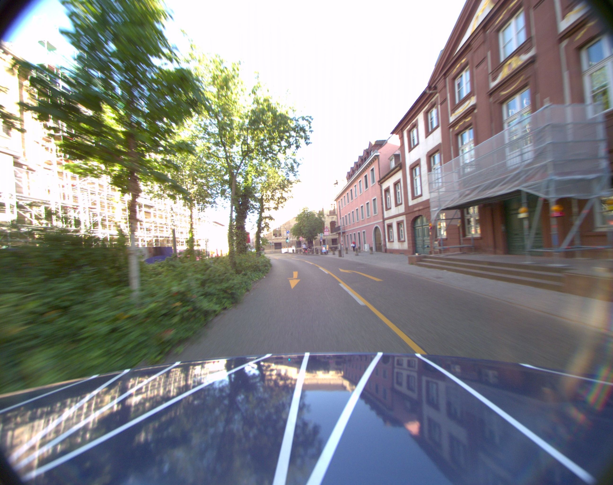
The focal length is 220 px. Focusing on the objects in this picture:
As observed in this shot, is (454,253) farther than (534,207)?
Yes

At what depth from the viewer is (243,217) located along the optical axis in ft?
45.1

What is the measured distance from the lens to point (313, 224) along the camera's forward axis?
3566 cm

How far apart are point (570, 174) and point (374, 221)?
1979cm

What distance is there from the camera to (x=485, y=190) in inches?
383

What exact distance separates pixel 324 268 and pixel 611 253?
11412 millimetres

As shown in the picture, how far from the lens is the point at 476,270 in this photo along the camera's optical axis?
322 inches

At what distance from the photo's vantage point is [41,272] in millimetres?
3924

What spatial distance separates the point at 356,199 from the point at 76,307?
108 ft

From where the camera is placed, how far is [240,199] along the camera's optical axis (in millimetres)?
13783

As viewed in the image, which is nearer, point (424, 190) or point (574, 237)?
point (574, 237)

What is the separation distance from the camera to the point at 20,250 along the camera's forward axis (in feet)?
13.6

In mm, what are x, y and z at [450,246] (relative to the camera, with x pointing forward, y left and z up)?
(12957, -8599, -109)

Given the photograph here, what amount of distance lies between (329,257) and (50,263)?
2222 cm

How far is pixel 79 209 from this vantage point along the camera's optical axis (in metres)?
18.9

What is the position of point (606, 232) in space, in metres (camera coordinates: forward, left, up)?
(6.41, -8.90, 0.38)

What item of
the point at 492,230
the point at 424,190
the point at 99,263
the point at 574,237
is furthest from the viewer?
the point at 424,190

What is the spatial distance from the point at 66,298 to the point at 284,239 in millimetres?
54600

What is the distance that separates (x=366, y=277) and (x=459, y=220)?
6.11 metres

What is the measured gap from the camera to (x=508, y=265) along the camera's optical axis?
24.9 feet

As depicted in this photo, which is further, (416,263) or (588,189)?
(416,263)

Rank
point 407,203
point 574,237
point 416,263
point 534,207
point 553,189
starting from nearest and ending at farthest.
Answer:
point 574,237, point 553,189, point 534,207, point 416,263, point 407,203

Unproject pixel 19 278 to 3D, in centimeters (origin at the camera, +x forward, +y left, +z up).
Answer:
(387, 517, -60)
